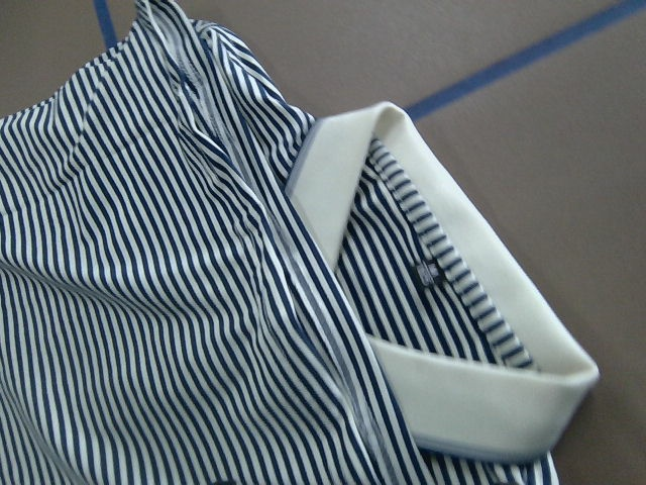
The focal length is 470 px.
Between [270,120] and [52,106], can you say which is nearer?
[270,120]

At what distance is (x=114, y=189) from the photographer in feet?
0.94

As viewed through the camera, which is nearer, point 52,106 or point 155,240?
point 155,240

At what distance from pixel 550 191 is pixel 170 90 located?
0.727ft

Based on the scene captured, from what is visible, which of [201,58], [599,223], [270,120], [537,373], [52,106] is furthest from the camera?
[52,106]

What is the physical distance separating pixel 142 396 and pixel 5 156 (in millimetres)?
191

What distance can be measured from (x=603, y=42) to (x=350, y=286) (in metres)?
0.18

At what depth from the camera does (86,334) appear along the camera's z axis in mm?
272

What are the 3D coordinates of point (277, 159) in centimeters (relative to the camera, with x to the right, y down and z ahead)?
(-2.6, -4.5, 25.6)

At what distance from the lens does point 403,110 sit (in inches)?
9.66

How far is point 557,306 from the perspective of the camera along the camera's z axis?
212 millimetres

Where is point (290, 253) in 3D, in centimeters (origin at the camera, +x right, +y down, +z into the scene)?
(-1.8, 0.6, 24.4)

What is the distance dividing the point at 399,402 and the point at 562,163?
138 mm

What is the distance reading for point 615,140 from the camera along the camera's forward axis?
0.22m

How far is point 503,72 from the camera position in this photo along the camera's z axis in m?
0.24

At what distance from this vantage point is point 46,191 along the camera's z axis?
0.988 feet

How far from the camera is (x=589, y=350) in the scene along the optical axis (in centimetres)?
20.5

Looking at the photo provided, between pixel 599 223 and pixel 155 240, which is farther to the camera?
pixel 155 240

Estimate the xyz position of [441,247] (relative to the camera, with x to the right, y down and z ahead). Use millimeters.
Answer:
(56, 3, 222)

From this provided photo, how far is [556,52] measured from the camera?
0.24 m

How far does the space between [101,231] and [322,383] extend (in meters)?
0.16

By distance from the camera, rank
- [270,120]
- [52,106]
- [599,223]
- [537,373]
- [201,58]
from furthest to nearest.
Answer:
[52,106], [201,58], [270,120], [599,223], [537,373]

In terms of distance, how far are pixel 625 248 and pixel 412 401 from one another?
11.8 cm
